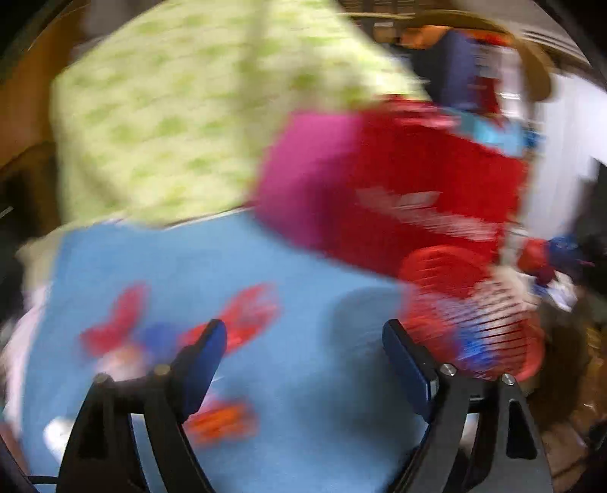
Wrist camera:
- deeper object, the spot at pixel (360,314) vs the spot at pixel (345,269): the spot at pixel (345,269)
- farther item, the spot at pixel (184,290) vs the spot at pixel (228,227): the spot at pixel (228,227)
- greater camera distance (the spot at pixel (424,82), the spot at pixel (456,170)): the spot at pixel (424,82)
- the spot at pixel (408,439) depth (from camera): 20.1 cm
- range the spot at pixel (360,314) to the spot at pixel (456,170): 29.5 cm
